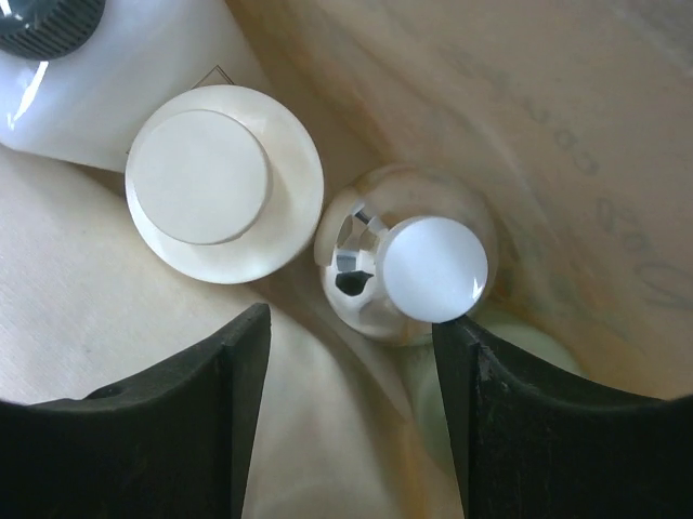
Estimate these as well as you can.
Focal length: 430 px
Q: Is the gap between the camera and the dark grey cap smaller than 20 cm?
A: Yes
Q: Tell me the distance from the camera to the white cap at 433,265. In centimetres, please. Roughly is fine. Leave out the unit.
A: 12
Q: At which pixel can you see a cream cap, and how far away, in centimetres?
A: 222,184, 12 cm
